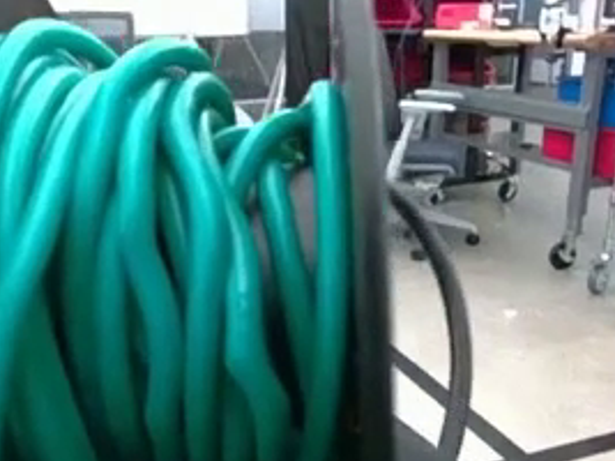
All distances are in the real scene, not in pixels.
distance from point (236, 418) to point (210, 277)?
They're about 1.5 centimetres apart.

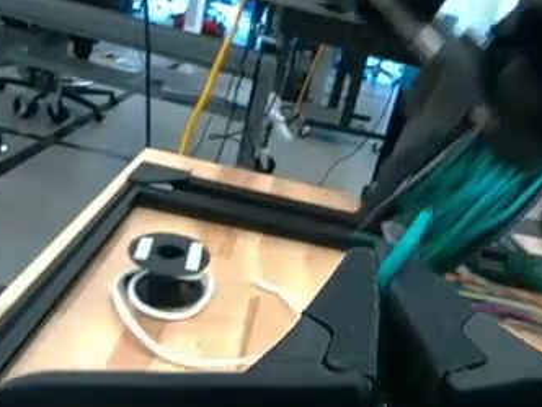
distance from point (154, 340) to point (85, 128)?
They're about 270.1 centimetres apart.

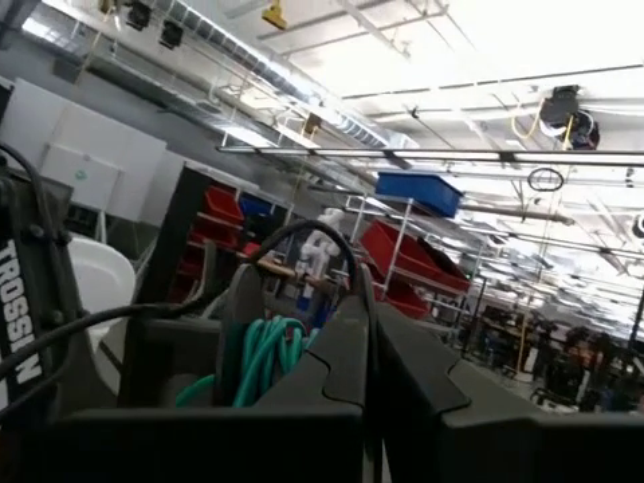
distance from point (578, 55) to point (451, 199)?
They're about 134.1 centimetres apart.

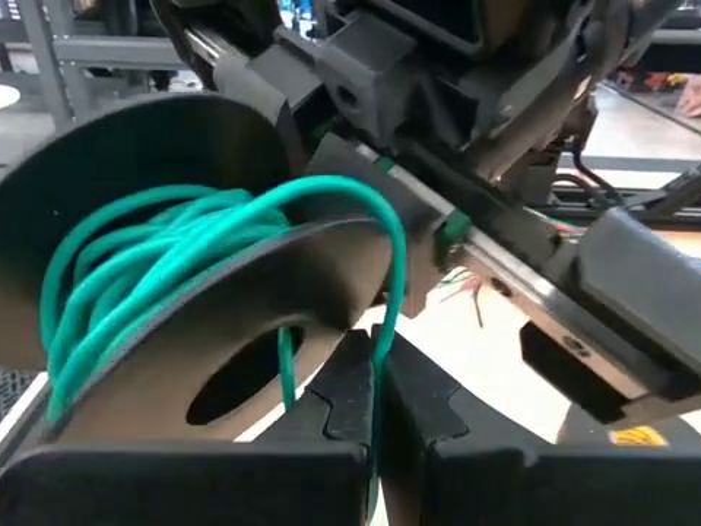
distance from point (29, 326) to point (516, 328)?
They're about 35.3 centimetres apart.

